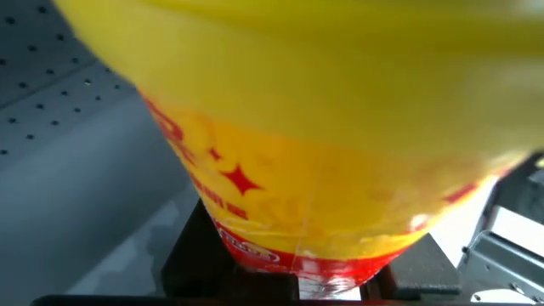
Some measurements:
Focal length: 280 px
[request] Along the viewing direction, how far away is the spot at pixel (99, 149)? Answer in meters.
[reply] Around 0.286 m
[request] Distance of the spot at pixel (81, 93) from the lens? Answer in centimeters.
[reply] Around 28.6 cm
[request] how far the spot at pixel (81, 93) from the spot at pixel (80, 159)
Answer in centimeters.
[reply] Around 7.0 cm
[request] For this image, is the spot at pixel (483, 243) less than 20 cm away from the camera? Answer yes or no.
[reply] No
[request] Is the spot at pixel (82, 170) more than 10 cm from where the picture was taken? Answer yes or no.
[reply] Yes
